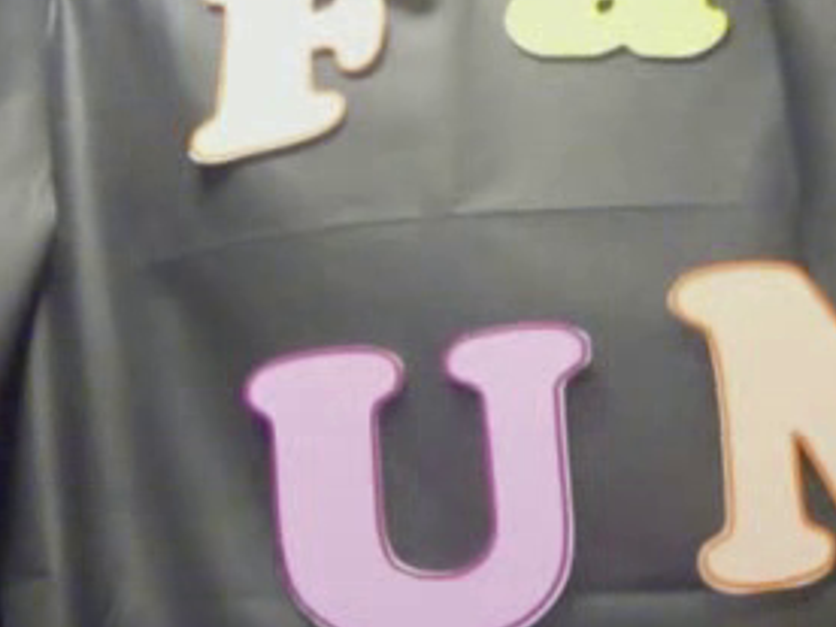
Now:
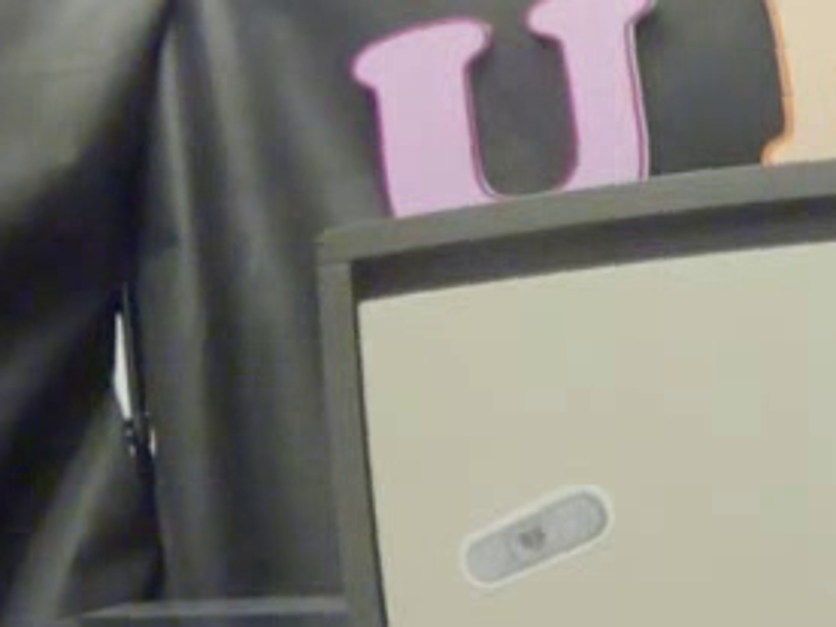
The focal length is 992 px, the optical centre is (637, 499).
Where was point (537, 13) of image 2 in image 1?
[458, 355]
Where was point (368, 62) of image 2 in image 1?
[264, 386]
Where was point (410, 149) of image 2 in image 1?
[309, 505]
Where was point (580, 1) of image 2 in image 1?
[506, 347]
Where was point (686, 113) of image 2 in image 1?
[618, 503]
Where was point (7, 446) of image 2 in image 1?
out of view
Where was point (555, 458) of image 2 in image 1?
out of view
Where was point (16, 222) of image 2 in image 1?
out of view
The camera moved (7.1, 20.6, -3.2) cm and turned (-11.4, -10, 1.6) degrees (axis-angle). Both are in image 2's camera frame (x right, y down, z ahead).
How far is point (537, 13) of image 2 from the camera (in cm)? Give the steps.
Match in image 1: (458, 355)
Lens distortion: too large to triangulate
Estimated depth ≈ 79.6 cm
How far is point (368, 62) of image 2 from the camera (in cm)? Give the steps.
Match in image 1: (264, 386)
Lens distortion: too large to triangulate
Estimated depth ≈ 84.1 cm
